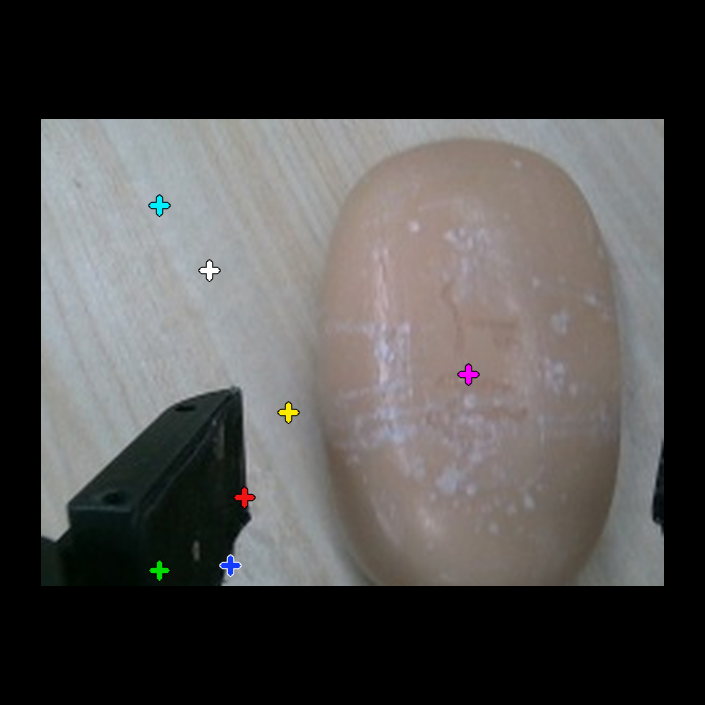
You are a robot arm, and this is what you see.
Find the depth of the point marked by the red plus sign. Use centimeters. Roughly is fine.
10 centimetres.
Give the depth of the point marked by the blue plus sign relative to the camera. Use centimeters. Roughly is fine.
13 centimetres.
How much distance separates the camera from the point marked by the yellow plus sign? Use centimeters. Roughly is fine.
13 centimetres.
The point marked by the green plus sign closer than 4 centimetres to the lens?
No.
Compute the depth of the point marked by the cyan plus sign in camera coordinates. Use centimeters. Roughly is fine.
14 centimetres.
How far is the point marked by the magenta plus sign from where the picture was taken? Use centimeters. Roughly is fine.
10 centimetres.
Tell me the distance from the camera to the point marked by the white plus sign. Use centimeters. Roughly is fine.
14 centimetres.
